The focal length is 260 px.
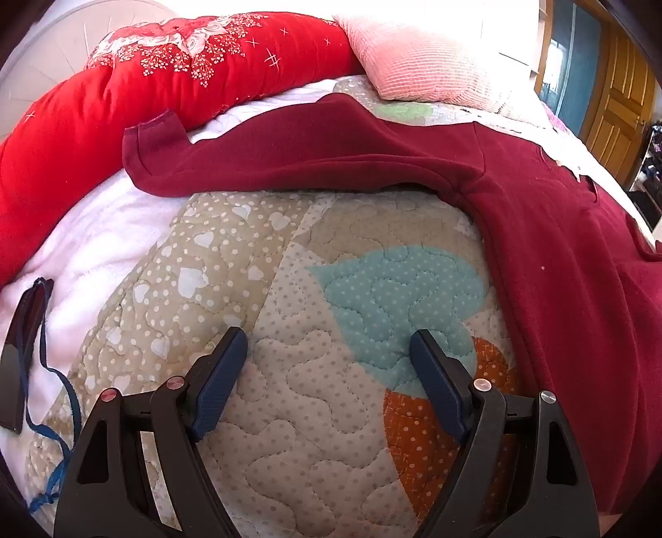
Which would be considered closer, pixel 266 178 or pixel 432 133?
pixel 266 178

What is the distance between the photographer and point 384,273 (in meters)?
0.127

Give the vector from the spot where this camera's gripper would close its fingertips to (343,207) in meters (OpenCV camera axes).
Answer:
(0.010, -0.075, 0.028)

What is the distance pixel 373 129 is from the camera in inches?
6.93

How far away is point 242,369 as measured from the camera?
96 mm

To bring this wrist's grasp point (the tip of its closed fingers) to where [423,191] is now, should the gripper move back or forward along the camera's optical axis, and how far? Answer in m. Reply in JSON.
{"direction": "forward", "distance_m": 0.040}

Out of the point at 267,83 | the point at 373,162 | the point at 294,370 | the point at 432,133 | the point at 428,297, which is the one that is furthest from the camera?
the point at 267,83

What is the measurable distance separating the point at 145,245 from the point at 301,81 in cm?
40.6

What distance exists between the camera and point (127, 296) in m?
0.115

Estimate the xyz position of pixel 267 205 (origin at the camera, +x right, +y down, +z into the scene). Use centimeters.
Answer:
(-3.8, -4.2, 15.7)

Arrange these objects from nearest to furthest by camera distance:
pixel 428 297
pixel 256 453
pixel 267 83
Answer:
1. pixel 256 453
2. pixel 428 297
3. pixel 267 83

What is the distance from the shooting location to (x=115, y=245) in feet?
0.490

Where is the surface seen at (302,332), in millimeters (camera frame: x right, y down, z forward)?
(-10, 26, 107)

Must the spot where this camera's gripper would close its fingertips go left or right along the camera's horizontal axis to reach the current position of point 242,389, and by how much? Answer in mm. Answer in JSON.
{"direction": "left", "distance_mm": 34}

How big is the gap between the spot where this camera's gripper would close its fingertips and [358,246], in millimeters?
52

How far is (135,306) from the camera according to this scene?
0.363 ft

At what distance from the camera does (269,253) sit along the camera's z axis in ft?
0.436

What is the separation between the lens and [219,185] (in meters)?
0.162

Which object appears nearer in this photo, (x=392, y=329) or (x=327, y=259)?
(x=392, y=329)

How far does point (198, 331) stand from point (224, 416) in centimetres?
4.1

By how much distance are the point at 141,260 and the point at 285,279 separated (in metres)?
0.096

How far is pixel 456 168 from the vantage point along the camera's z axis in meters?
0.152

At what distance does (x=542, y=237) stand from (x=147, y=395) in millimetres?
223

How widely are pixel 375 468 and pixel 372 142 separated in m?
0.197

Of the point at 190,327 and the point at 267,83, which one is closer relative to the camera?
the point at 190,327

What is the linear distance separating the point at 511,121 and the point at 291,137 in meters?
0.424

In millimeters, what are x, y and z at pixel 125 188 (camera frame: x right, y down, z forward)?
(-216, -89, 199)
